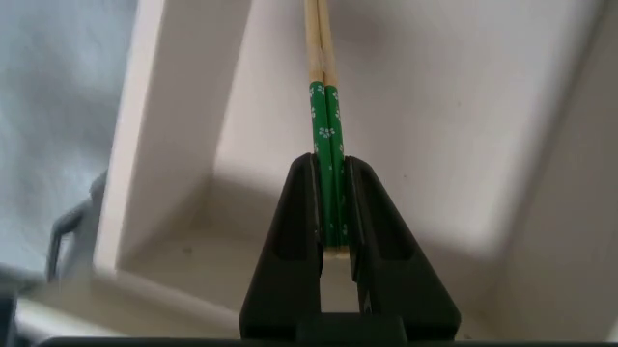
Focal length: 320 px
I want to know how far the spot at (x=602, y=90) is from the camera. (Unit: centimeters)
24.7
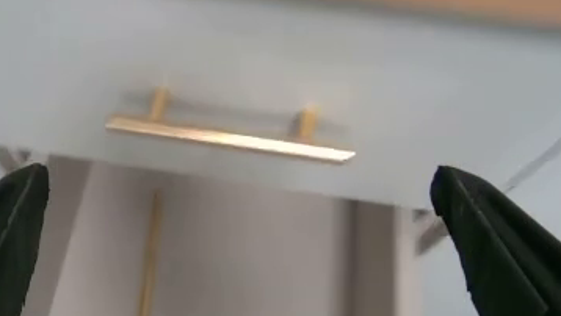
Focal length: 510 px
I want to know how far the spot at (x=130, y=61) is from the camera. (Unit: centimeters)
29.5
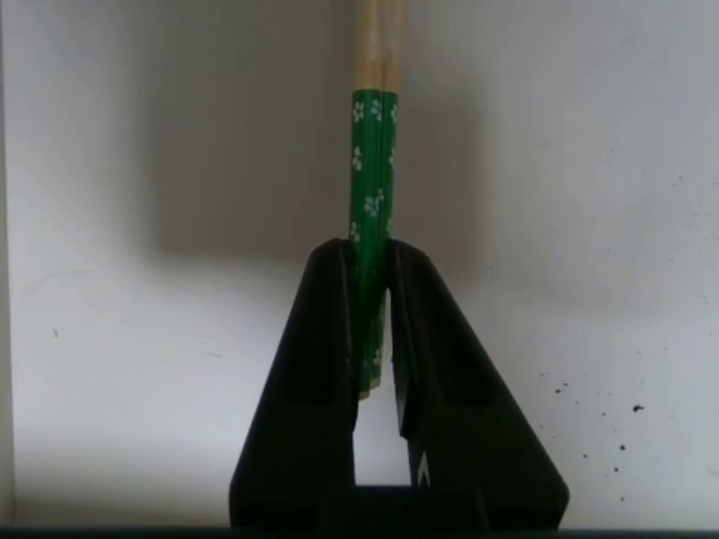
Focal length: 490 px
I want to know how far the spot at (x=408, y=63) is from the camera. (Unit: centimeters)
14.5
